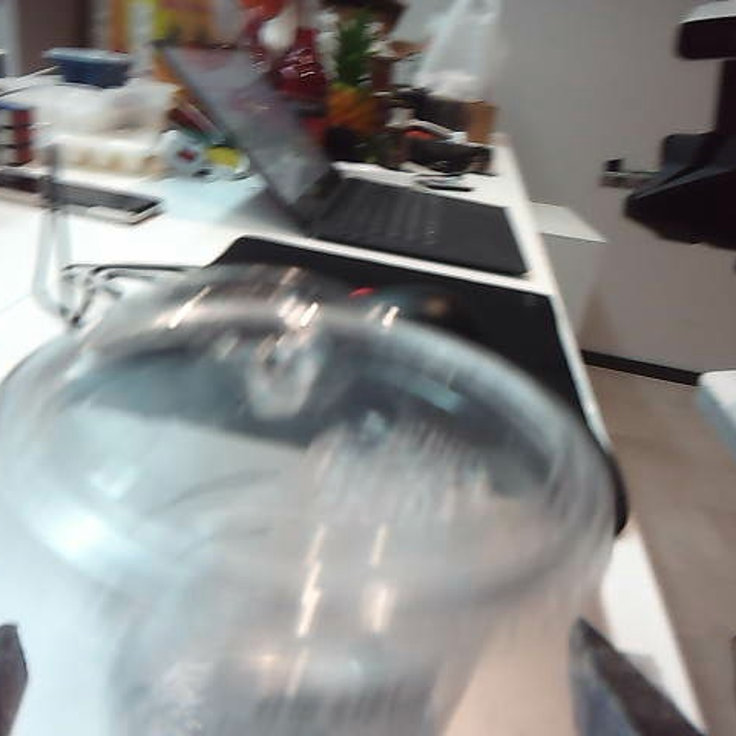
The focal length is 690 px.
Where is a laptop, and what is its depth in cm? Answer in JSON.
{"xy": [373, 215], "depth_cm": 75.9}
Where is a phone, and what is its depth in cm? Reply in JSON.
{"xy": [16, 184], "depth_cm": 64.6}
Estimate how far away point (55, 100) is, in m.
0.78
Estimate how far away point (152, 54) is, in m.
0.96
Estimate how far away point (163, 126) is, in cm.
94.6
